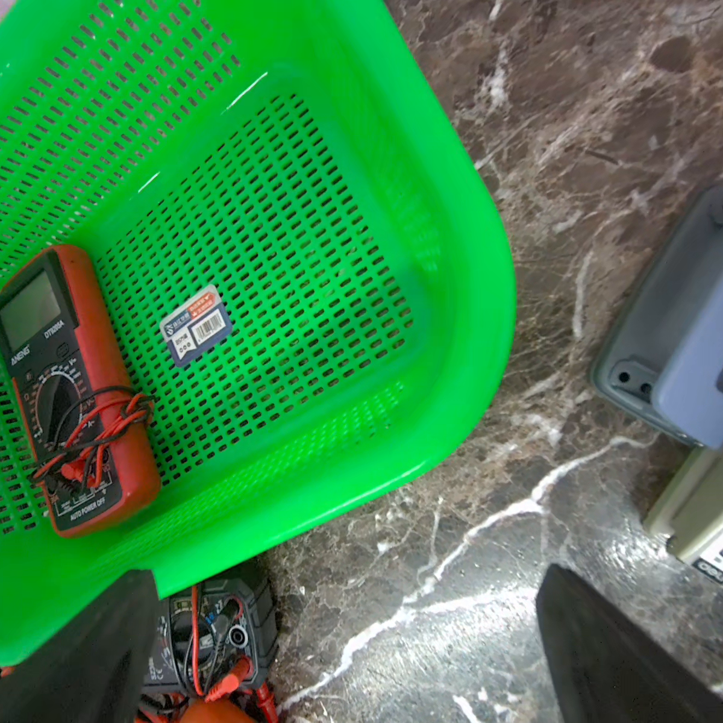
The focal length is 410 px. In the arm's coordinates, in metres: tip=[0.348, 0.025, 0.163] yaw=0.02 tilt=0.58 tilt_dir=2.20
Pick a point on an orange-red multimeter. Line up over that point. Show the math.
Orange-red multimeter: at (73, 388)
Spot straight below the gripper: (437, 457)
Gap right in the image ≈ -0.239 m
Gap up in the image ≈ 0.033 m
Image right, in the arm's axes = (cos(yaw), sin(yaw)) = (cos(0.02), sin(0.02)) = (1.000, 0.020)
Image up, in the arm's axes = (-sin(yaw), cos(yaw)) = (-0.020, 1.000)
Move = gap right × image right + gap up × image up = -0.239 × (1.000, 0.020) + 0.033 × (-0.020, 1.000) = (-0.240, 0.028) m
Target = tip + move = (0.348, 0.025) + (-0.240, 0.028) = (0.108, 0.053) m
Distance to move = √((-0.240)² + 0.028²) = 0.242 m
Lined up to begin with (within 0.02 m)? 0.242 ≥ 0.02, so no
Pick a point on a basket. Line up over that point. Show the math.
Basket: at (335, 219)
Spot straight below the gripper: (437, 457)
Gap right in the image ≈ -0.060 m
Gap up in the image ≈ 0.132 m
Image right, in the arm's axes = (cos(yaw), sin(yaw)) = (cos(0.02), sin(0.02)) = (1.000, 0.020)
Image up, in the arm's axes = (-sin(yaw), cos(yaw)) = (-0.020, 1.000)
Move = gap right × image right + gap up × image up = -0.060 × (1.000, 0.020) + 0.132 × (-0.020, 1.000) = (-0.063, 0.131) m
Target = tip + move = (0.348, 0.025) + (-0.063, 0.131) = (0.285, 0.156) m
Distance to move = √((-0.063)² + 0.131²) = 0.145 m
Lined up to begin with (within 0.02 m)? 0.145 ≥ 0.02, so no
